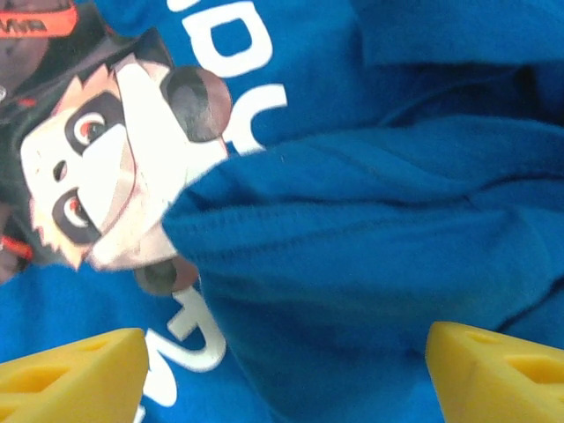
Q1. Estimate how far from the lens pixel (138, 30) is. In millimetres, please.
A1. Depth: 127 millimetres.

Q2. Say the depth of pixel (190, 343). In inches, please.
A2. That's 5.2 inches.

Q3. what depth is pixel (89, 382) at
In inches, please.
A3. Maybe 2.7 inches.

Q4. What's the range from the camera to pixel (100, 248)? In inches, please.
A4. Roughly 4.9 inches.

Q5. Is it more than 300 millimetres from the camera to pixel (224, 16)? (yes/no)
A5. No.

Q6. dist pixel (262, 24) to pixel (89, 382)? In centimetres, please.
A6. 11.9 centimetres or so.

